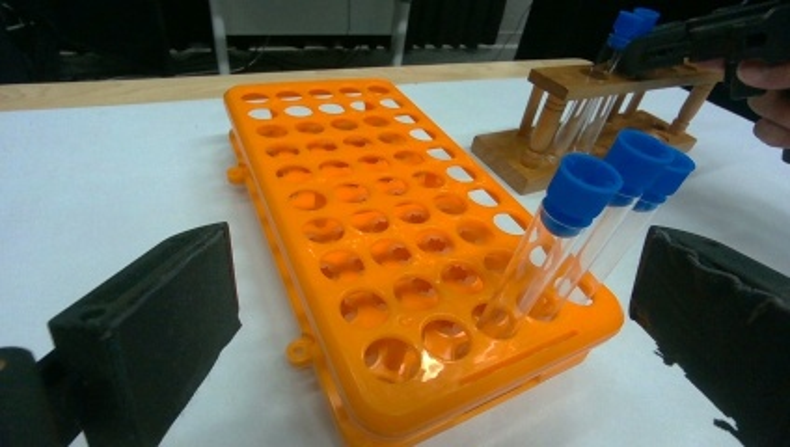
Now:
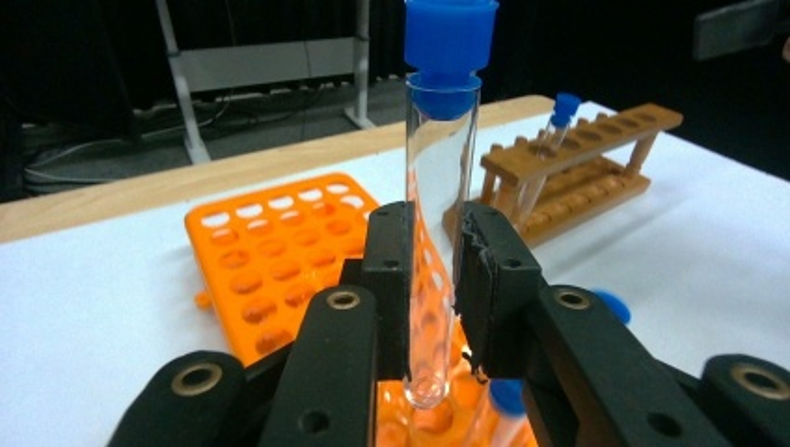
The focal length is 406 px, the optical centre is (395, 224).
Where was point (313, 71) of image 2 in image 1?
[352, 27]
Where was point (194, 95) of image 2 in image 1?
[230, 40]
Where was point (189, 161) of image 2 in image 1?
hidden
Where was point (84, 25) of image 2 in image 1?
out of view
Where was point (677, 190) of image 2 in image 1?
[722, 155]
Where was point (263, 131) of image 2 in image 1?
hidden
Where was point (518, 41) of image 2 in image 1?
[566, 16]
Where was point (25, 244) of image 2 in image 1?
[65, 113]
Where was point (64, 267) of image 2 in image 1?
[101, 136]
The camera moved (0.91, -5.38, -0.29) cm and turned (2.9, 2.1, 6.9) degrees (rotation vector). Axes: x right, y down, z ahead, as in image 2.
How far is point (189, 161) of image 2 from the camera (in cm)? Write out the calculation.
Match in image 1: hidden, so can't triangulate
Depth ~ 163.0 cm
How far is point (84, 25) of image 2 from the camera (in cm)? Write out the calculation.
Match in image 1: out of view, so can't triangulate
Depth ~ 124.3 cm
